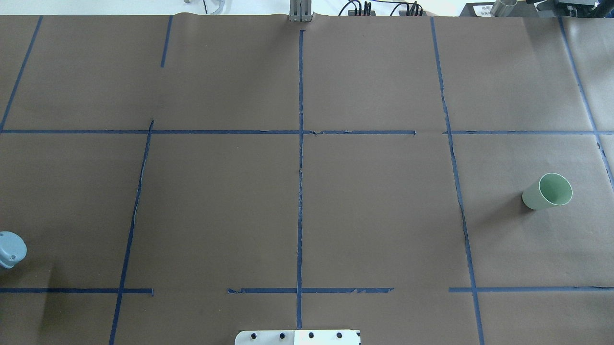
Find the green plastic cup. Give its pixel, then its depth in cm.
(551, 189), 80.6 cm
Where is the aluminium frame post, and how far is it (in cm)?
(300, 10), 99.2 cm
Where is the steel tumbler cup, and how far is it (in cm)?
(499, 9), 107.7 cm
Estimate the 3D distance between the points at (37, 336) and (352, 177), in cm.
77.8
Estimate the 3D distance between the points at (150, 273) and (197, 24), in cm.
73.3
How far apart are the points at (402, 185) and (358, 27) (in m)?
0.517
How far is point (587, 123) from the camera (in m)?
0.912
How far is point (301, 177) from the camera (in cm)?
85.2
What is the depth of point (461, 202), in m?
0.829
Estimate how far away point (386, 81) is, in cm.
96.1
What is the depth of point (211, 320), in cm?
73.3
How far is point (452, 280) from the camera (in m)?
0.764
